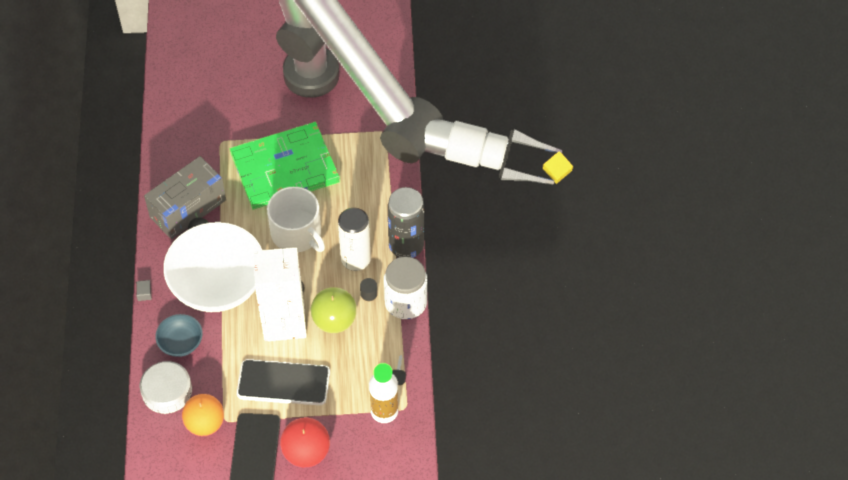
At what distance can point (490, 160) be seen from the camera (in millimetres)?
2911

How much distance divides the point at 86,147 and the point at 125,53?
29.9 centimetres

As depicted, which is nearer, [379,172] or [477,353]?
[379,172]

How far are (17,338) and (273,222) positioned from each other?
704 millimetres

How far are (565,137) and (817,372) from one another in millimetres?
842

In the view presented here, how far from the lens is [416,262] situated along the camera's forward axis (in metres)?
2.807

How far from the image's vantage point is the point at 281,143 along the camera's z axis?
303.4cm

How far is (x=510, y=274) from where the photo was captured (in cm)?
382.7

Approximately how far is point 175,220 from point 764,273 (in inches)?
60.79

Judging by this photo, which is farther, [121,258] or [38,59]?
[121,258]

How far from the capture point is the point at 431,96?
409.7cm

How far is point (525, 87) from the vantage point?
411.2 cm

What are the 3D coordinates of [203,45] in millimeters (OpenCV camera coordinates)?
(-429, -378, 3183)

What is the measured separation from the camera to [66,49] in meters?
3.913

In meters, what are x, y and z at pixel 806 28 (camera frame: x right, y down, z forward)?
(0.984, -0.544, 4.212)

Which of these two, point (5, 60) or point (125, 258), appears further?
point (125, 258)

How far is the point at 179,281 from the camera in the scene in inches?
113.33
